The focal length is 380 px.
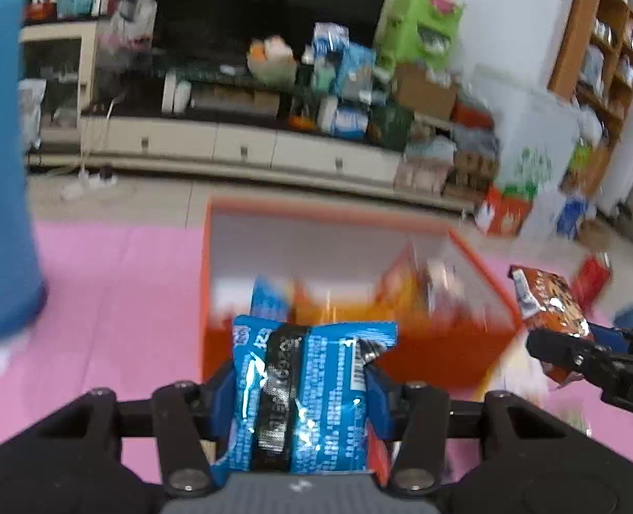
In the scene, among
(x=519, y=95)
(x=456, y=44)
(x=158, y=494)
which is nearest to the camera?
(x=158, y=494)

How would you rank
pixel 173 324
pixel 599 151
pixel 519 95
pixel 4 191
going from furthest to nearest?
1. pixel 599 151
2. pixel 519 95
3. pixel 173 324
4. pixel 4 191

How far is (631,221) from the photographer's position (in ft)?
9.48

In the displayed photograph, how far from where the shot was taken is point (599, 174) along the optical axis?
2.35 meters

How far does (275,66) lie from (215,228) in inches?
48.49

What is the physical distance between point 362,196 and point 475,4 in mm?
1421

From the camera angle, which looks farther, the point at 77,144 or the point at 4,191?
the point at 77,144

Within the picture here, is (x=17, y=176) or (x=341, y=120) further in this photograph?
(x=341, y=120)

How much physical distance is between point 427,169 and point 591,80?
1616mm

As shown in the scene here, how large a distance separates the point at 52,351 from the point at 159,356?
0.10m

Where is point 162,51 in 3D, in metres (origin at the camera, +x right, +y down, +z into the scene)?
(-0.658, -0.903, 1.393)

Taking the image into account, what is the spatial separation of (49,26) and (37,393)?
1577mm

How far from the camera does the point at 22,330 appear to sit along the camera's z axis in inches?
11.04

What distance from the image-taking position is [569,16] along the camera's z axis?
181.7 centimetres

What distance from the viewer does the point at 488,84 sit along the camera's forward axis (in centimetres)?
176.9

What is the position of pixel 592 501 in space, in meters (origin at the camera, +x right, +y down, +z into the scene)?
(0.048, 0.041, 0.042)

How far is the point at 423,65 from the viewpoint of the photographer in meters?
1.57

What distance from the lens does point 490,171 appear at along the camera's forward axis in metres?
1.71

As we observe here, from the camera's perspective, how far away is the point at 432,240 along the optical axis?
0.43 m

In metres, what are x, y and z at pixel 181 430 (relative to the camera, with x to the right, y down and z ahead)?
(-0.029, 0.037, 0.073)

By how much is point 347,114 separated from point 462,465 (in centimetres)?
144.1

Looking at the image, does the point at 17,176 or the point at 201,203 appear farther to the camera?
the point at 201,203

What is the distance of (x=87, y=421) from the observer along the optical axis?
0.08 metres
